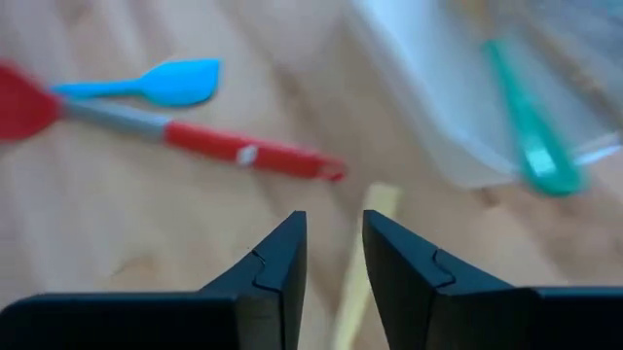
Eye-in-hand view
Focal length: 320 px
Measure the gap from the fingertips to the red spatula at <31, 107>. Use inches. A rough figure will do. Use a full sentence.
The distance separating the red spatula at <31, 107> from the fingertips is 11 in.
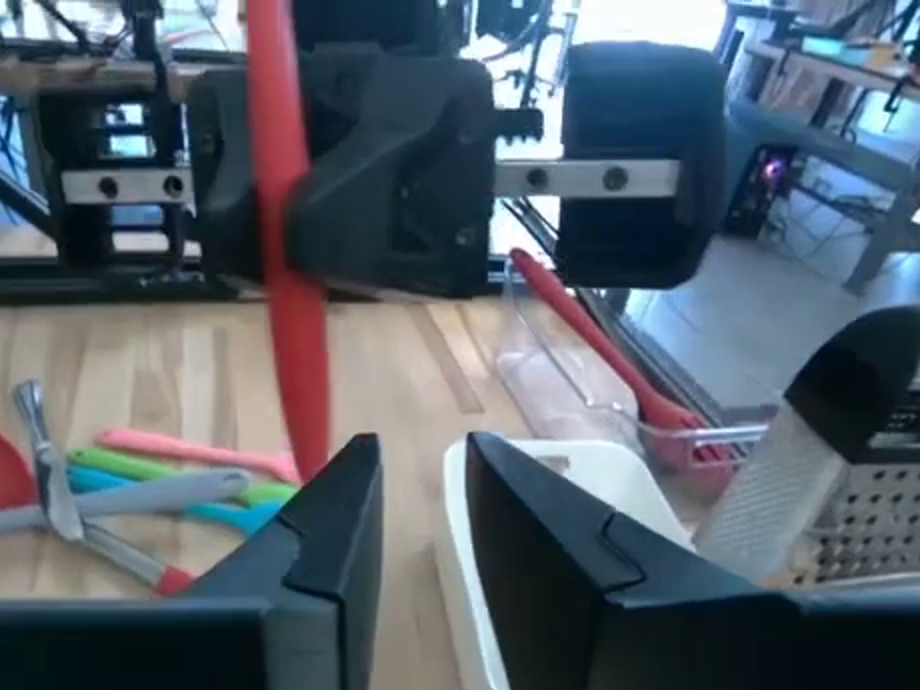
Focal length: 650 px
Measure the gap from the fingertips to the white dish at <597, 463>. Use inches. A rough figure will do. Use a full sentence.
The distance separating the white dish at <597, 463> from the fingertips is 15 in.
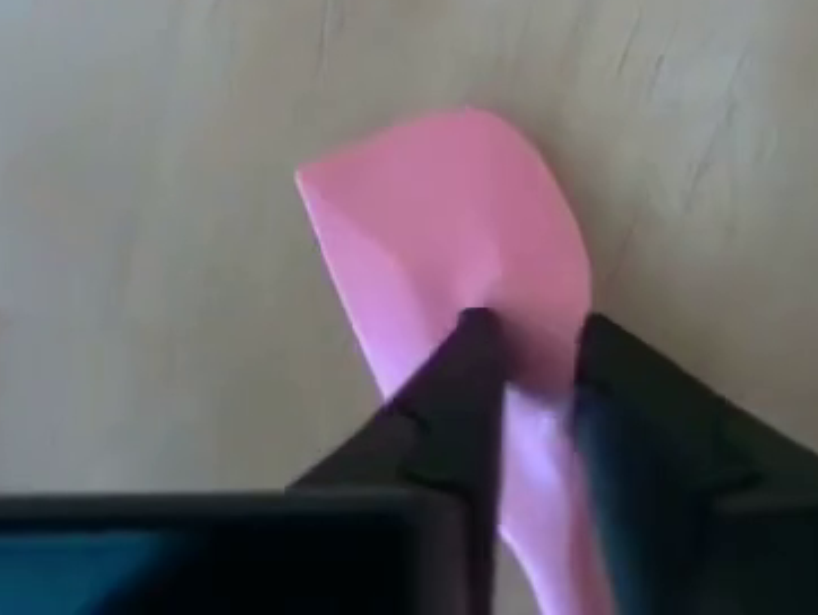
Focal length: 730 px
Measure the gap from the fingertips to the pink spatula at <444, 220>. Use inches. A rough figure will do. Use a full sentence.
The distance separating the pink spatula at <444, 220> from the fingertips is 1 in.
